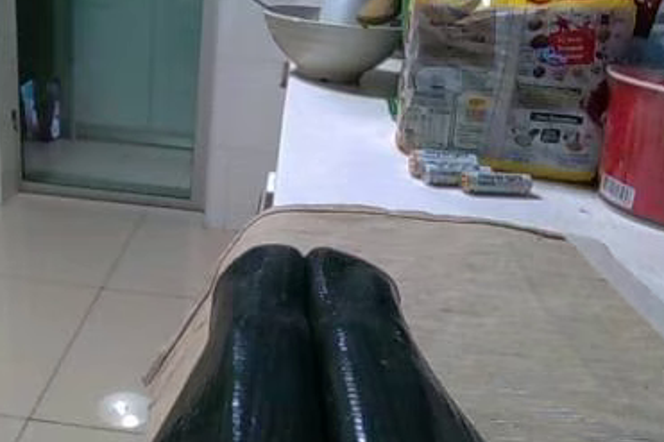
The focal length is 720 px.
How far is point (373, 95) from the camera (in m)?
0.73
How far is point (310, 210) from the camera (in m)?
0.42
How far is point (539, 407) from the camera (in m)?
0.26
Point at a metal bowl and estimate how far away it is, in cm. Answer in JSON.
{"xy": [326, 51], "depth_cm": 74.1}
